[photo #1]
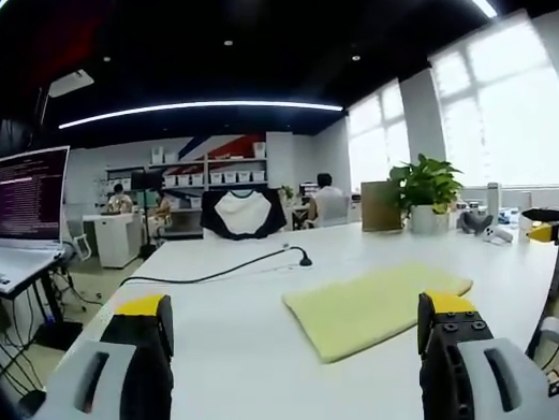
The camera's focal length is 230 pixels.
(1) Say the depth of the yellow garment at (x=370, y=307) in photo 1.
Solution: 35.4 cm
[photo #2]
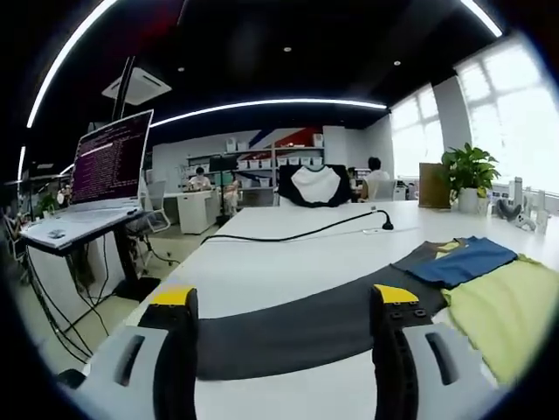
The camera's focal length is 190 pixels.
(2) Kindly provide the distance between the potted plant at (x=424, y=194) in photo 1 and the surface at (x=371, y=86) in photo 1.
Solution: 321.9 cm
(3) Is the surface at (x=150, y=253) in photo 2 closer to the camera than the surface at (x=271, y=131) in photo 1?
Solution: yes
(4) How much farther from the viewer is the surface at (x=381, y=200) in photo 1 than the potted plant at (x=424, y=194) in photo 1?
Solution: 17.4 cm
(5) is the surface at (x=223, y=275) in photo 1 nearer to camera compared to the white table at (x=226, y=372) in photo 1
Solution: no
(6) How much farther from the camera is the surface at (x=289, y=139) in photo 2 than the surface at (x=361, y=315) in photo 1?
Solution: 475.0 cm
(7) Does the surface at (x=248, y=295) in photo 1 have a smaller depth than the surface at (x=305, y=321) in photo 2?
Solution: no
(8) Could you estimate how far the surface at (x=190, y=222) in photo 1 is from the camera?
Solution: 492.2 cm
